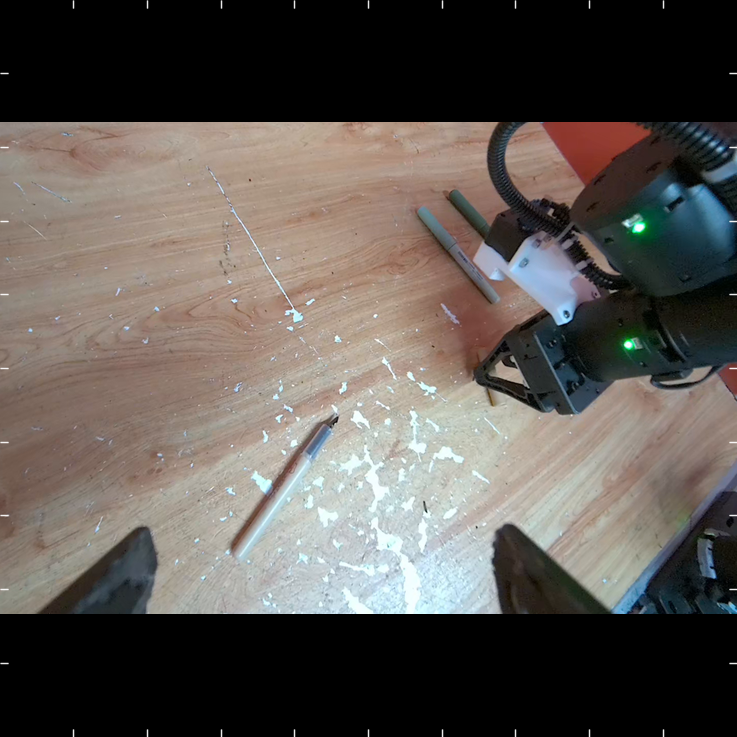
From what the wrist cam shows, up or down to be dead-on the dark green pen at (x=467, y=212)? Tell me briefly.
Up, in its own frame.
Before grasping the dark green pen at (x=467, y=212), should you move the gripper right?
Yes.
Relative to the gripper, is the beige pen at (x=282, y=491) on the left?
Yes.
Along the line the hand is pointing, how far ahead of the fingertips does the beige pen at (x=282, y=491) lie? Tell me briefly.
Approximately 12.9 centimetres.
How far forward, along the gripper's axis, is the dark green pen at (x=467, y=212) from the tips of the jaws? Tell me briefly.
Something like 40.0 centimetres.
